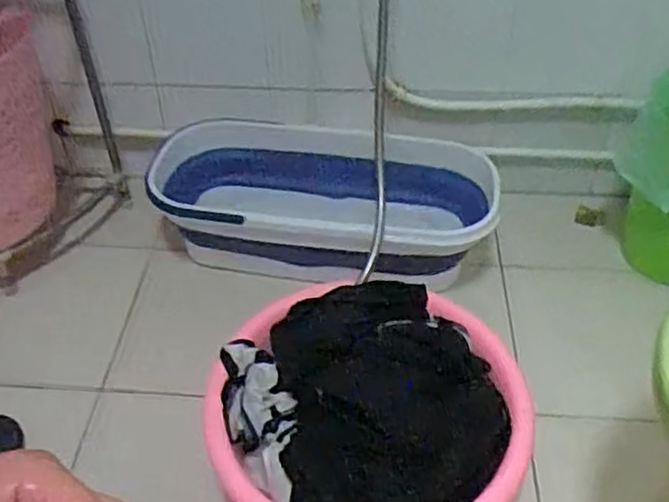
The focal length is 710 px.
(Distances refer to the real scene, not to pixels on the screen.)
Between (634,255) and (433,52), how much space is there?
1.699 feet

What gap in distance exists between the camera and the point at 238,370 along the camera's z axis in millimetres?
872

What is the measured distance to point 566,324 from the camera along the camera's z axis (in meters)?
1.157

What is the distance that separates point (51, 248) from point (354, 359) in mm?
631

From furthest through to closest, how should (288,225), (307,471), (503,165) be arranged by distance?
(503,165) → (288,225) → (307,471)

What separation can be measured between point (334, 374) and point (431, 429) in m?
0.127

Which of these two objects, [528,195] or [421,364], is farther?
[528,195]

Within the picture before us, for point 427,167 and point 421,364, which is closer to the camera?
point 421,364

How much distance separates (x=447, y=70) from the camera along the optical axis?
1.189 metres

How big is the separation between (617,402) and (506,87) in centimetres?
55.0

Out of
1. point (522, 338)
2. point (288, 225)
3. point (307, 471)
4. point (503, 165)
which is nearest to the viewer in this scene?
point (307, 471)

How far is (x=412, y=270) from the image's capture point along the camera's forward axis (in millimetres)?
1107

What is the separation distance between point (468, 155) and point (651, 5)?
0.354 m

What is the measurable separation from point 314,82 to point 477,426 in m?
0.712

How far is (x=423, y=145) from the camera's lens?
3.990 ft

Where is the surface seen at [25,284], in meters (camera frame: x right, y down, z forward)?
(-0.526, 0.056, 1.199)

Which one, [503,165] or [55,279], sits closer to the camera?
[55,279]

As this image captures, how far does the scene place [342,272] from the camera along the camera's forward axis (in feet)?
3.781

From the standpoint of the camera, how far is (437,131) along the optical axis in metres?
1.312

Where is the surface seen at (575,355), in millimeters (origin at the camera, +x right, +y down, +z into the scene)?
(388, 169, 1135)

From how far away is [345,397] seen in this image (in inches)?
32.06

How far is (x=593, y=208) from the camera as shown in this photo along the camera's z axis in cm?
131.1

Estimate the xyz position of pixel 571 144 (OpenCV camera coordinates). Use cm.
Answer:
(42.6, -19.2, 127.1)
